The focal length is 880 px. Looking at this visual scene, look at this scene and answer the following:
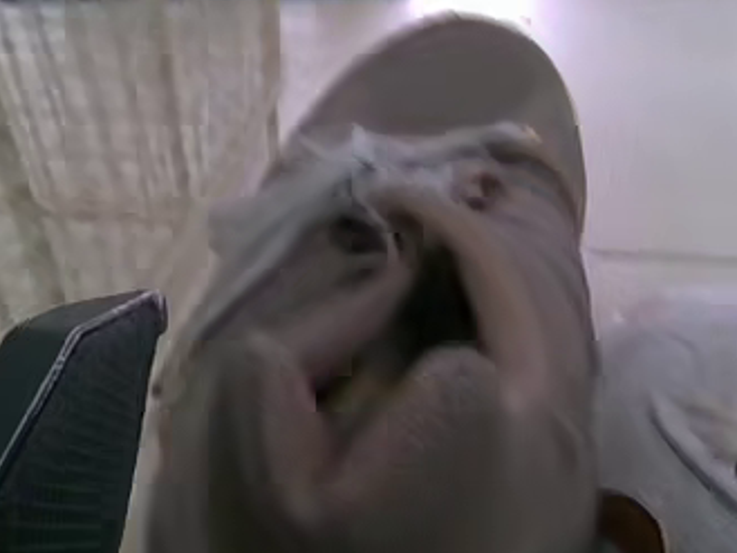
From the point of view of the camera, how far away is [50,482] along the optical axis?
0.226ft

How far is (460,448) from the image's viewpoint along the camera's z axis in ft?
0.259

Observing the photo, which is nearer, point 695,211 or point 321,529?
point 321,529

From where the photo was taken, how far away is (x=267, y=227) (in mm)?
130

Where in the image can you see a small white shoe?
[688, 460]

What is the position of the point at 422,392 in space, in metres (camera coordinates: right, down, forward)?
(0.005, 0.011, 0.083)

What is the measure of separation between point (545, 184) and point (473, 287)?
42mm

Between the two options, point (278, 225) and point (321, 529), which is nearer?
point (321, 529)

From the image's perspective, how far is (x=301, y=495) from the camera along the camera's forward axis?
7.7 cm

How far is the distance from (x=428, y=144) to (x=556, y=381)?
54mm

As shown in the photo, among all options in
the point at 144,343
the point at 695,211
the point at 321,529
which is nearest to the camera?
the point at 321,529

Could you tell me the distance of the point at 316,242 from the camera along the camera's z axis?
0.404ft

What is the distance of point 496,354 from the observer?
0.303ft

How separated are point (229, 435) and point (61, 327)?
19 mm

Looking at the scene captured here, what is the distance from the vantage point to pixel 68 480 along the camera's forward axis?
0.073 meters

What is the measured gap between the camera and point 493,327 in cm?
9.7

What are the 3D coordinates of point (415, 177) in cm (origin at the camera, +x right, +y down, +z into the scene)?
(0.7, -1.4, 12.7)
